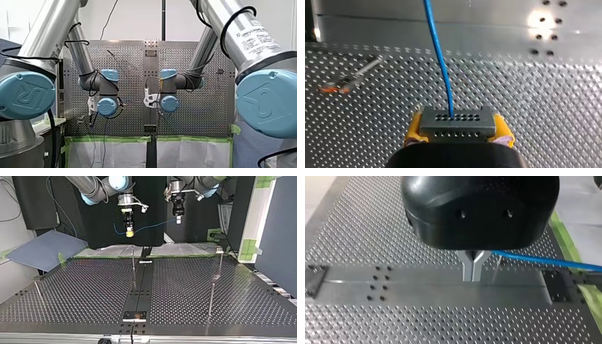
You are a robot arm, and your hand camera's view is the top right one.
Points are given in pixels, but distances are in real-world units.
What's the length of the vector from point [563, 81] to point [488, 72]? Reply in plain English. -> Around 15.4 cm.
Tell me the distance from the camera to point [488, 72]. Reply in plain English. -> About 42.5 cm.
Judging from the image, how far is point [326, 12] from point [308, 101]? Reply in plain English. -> It comes to 19.6 cm.
